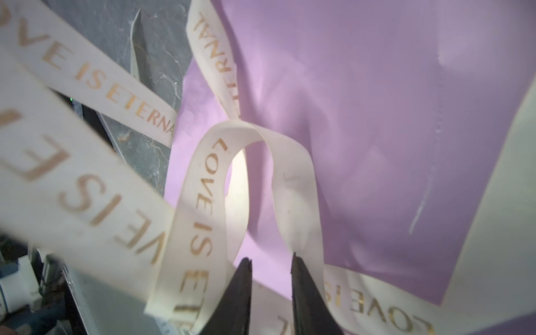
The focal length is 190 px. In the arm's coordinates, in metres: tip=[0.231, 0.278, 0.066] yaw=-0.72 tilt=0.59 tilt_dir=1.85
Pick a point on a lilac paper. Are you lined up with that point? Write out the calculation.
Lilac paper: pixel (393, 84)
Going straight down, the gripper lands at: (291, 238)
Gap right in the image ≈ 0.047 m
Gap up in the image ≈ 0.083 m
Image right, in the arm's axes = (cos(yaw), sin(yaw)) = (cos(-0.72), sin(-0.72)) = (0.752, -0.659)
Image up, in the arm's axes = (-sin(yaw), cos(yaw)) = (0.659, 0.752)
Move = gap right · image right + gap up · image up = 0.047 · (0.752, -0.659) + 0.083 · (0.659, 0.752) = (0.090, 0.031) m
New position = tip + move = (0.231, 0.278) + (0.090, 0.031) = (0.321, 0.309) m
Length of the move = √(0.090² + 0.031²) = 0.095 m
Lined up (within 0.02 m)? 0.095 ≥ 0.02, so no
